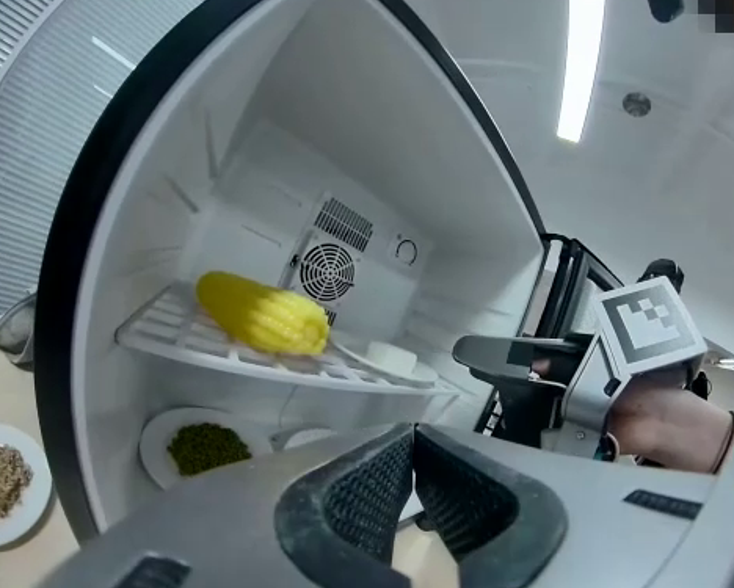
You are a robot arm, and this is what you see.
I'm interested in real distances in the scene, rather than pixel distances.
> Quick check: how far is the point at (345, 490) from the point at (336, 482)?
It's about 0.6 centimeters.
> Distance from camera to the point at (345, 490): does it exceed 3 centimeters?
Yes
> In this picture, how far from the camera is the point at (193, 347)?
Around 13.5 centimeters.
